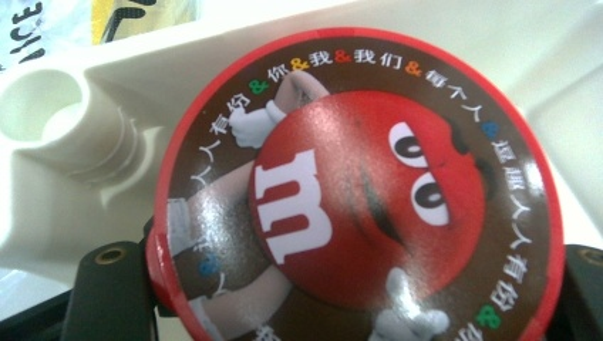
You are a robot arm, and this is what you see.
* **farther of the spot at <589, 104> and the spot at <198, 256>:** the spot at <589, 104>
* **the spot at <573, 84> depth:** 125 millimeters
* **the spot at <461, 290> camera distance:** 41 millimeters
* **range to the spot at <255, 287>:** 41 millimeters
* **distance from camera to the spot at <512, 88>:** 138 millimeters
